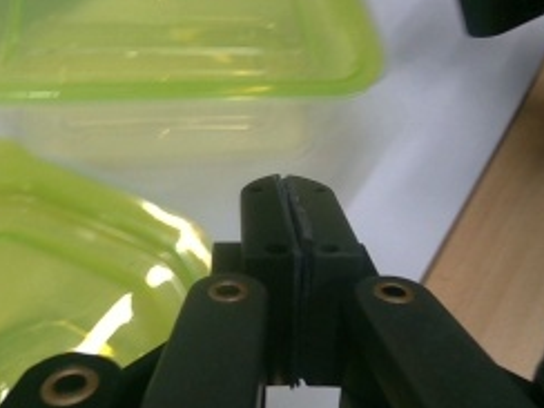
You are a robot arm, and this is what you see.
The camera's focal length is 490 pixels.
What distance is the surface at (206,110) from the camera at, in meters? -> roughly 0.218 m
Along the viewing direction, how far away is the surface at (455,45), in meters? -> roughly 0.274 m
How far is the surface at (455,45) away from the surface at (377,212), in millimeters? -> roughly 127 mm
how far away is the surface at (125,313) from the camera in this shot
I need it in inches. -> roughly 6.3 in
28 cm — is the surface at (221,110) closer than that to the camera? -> yes
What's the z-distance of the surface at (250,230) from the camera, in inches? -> roughly 3.7 in
